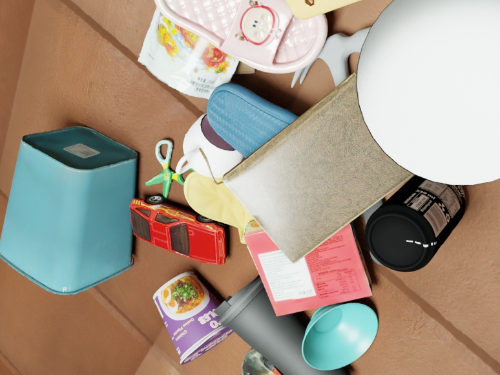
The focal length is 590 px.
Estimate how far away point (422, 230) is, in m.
0.65
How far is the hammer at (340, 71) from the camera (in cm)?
77.5
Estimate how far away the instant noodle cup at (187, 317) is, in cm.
100.8
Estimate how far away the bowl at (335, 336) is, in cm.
87.2
